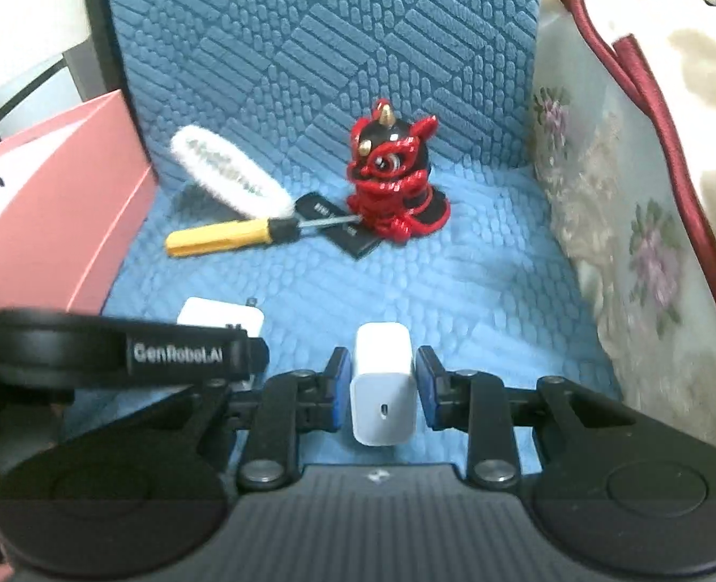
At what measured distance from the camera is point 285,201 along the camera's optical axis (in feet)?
0.994

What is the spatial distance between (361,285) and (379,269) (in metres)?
0.017

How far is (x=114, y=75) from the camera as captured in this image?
27.7 cm

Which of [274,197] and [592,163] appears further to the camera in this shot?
[274,197]

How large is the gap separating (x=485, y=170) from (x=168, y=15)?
1.007 ft

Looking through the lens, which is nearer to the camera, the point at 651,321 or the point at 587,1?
the point at 651,321

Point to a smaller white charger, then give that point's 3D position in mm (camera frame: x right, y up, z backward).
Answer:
(382,385), at (8, -31, -127)

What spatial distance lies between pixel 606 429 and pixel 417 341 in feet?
0.555

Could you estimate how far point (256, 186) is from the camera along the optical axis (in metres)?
0.300

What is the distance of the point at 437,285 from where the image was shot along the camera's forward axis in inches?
9.99

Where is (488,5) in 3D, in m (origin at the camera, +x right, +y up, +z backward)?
(0.094, 0.208, -0.224)

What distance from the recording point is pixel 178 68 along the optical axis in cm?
27.6

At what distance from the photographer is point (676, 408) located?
12.9 centimetres

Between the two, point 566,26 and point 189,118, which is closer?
point 566,26

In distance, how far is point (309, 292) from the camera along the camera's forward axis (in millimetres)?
263

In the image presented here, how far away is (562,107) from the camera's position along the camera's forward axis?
9.83 inches

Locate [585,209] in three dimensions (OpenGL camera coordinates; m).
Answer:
(0.154, 0.053, -0.233)

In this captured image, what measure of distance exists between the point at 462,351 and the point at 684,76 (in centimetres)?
18.9
